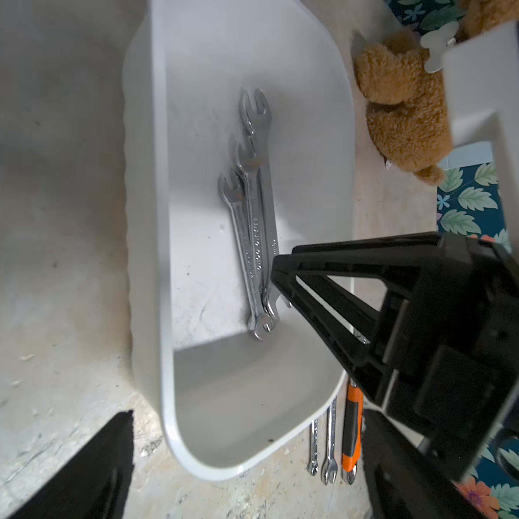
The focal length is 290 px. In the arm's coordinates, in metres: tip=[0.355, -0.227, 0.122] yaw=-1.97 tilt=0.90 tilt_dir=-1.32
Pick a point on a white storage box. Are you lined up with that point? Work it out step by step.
White storage box: pixel (234, 392)
Spot straight below the gripper: (132, 356)
Error right in the image: about 0.064 m
Error up in the image: about -0.033 m
Image right, in the arm's axes = (cos(yaw), sin(yaw)) = (cos(-1.97), sin(-1.97)) = (-0.389, -0.921)
Image up, in the arm's axes = (-sin(yaw), cos(yaw)) = (0.921, -0.389)
Move = error right * image right + error up * image up = 0.064 * (-0.389, -0.921) + (-0.033) * (0.921, -0.389) = (-0.055, -0.046) m
Goal = tip + move = (0.355, -0.227) + (-0.055, -0.046) = (0.300, -0.273) m
Length of the move = sqrt((-0.055)^2 + (-0.046)^2) = 0.072 m
Lined up (within 0.02 m)? 0.072 >= 0.02, so no
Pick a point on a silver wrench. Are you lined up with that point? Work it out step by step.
Silver wrench: pixel (257, 120)
Spot straight below the gripper: (132, 356)
Error right in the image: about 0.088 m
Error up in the image: about 0.155 m
Image right, in the arm's axes = (cos(yaw), sin(yaw)) = (cos(-1.97), sin(-1.97)) = (-0.389, -0.921)
Image up, in the arm's axes = (-sin(yaw), cos(yaw)) = (0.921, -0.389)
Move = error right * image right + error up * image up = 0.088 * (-0.389, -0.921) + 0.155 * (0.921, -0.389) = (0.109, -0.141) m
Goal = tip + move = (0.355, -0.227) + (0.109, -0.141) = (0.464, -0.368) m
Length of the move = sqrt(0.109^2 + (-0.141)^2) = 0.178 m
Lined up (within 0.02 m)? 0.178 >= 0.02, so no
